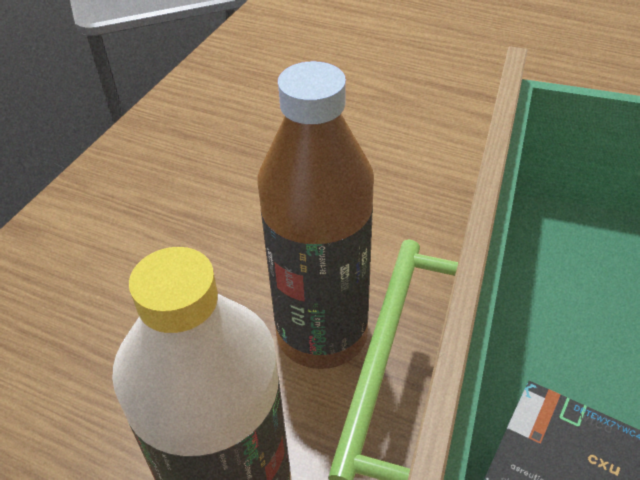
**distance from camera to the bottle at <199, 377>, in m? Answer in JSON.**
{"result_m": 0.255}

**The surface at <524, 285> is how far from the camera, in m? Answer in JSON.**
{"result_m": 0.444}

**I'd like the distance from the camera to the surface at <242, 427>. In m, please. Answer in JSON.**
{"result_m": 0.271}

